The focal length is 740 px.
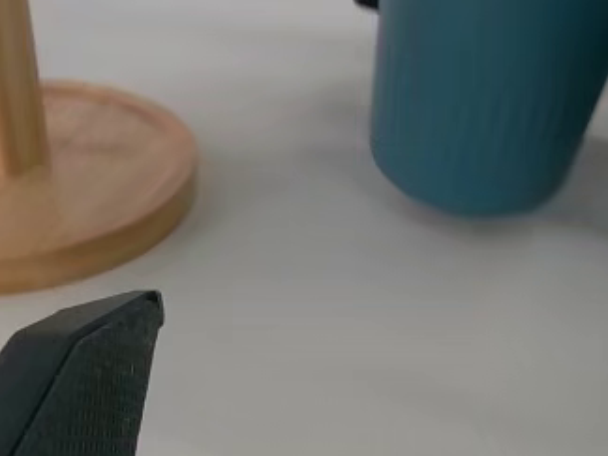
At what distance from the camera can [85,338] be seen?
79 mm

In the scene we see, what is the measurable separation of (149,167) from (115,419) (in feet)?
0.602

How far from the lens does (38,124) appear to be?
25.3 cm

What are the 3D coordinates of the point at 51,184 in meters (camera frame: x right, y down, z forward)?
(-0.082, -0.014, 0.250)

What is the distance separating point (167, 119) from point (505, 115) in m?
0.132

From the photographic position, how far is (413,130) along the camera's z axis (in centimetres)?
23.9

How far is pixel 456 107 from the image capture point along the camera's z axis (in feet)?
0.738

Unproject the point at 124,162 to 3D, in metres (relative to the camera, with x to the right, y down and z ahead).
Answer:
(-0.062, -0.023, 0.265)

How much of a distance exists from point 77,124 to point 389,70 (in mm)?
121

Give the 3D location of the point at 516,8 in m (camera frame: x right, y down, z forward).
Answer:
(0.058, -0.060, 0.200)

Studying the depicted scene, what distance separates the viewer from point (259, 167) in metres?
0.290

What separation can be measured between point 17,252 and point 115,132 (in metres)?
0.079

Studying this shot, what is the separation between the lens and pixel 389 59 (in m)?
0.238

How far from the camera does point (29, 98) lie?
9.66 inches

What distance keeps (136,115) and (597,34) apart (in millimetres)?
171

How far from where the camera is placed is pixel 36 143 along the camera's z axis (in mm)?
254

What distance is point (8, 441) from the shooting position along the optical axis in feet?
0.212

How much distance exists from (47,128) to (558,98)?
181 mm
